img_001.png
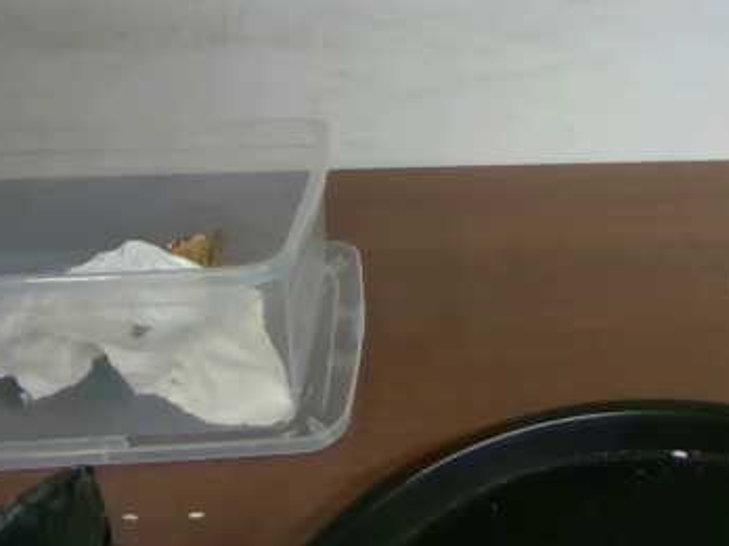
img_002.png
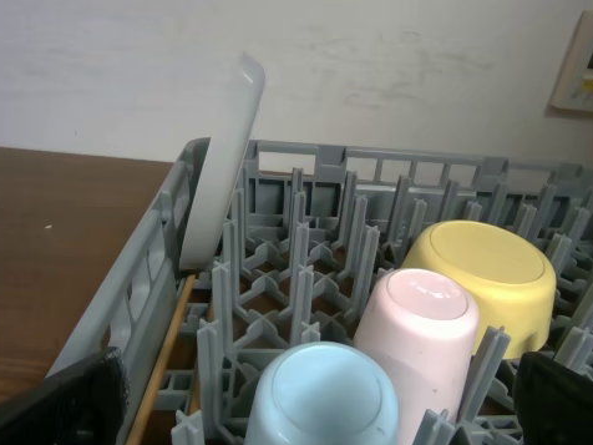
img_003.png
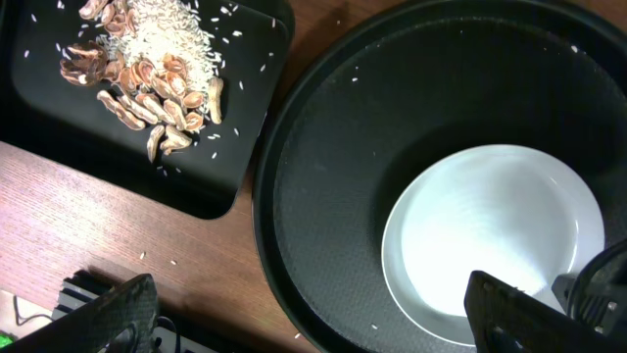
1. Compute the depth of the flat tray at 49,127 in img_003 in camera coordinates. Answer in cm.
30.2cm
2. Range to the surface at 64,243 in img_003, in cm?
32.3cm
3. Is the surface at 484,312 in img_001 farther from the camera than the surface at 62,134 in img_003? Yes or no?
Yes
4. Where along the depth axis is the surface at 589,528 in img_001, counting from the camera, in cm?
28.1cm
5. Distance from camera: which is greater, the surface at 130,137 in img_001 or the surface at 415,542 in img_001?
The surface at 130,137 in img_001
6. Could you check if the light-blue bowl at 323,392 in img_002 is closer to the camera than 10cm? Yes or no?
No
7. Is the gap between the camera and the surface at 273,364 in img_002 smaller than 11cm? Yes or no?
No
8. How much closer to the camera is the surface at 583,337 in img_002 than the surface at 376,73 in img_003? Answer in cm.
5.3cm
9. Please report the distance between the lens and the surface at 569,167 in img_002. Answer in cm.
45.8cm
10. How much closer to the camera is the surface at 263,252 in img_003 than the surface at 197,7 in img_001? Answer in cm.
27.6cm
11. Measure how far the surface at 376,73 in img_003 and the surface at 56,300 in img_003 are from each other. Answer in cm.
40.1cm
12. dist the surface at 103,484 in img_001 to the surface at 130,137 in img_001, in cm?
38.1cm
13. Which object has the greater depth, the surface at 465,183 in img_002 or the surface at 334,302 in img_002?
The surface at 465,183 in img_002
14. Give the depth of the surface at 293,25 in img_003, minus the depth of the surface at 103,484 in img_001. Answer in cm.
-6.3cm
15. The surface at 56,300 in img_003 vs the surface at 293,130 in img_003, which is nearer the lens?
The surface at 293,130 in img_003
